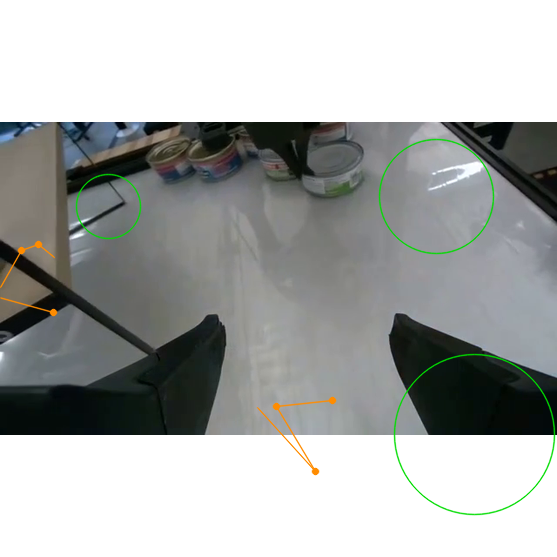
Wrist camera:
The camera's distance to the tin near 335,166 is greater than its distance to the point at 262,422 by 5.4 inches.
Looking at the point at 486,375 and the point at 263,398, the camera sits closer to the point at 486,375.
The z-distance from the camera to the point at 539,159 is 57.3 inches.
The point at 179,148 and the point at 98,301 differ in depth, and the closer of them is the point at 98,301.
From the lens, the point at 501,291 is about 9.5 inches away.
